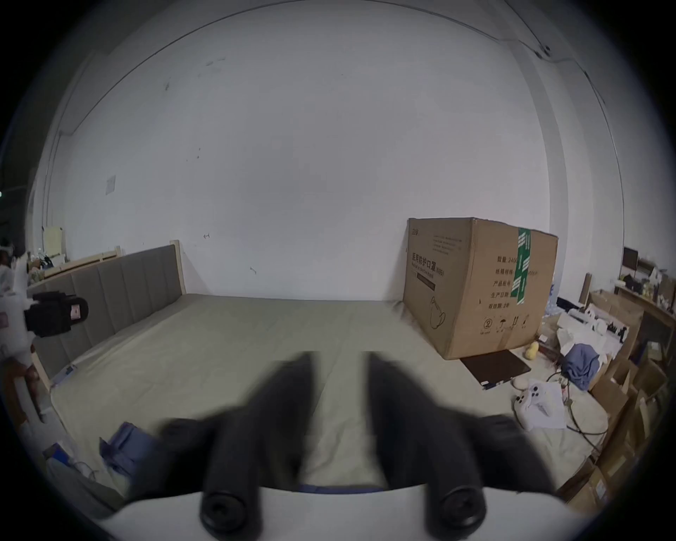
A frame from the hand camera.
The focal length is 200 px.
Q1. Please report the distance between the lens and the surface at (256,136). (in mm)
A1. About 976 mm.

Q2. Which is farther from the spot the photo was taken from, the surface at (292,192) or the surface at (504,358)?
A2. The surface at (292,192) is the more distant one.

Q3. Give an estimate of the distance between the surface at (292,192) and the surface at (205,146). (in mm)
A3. My estimate is 734 mm.

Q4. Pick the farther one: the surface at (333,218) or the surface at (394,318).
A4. The surface at (333,218) lies farther out.

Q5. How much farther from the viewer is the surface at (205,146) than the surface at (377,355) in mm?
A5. I'd say 316 mm.

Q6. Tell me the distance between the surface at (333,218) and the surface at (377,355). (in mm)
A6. Looks like 758 mm.

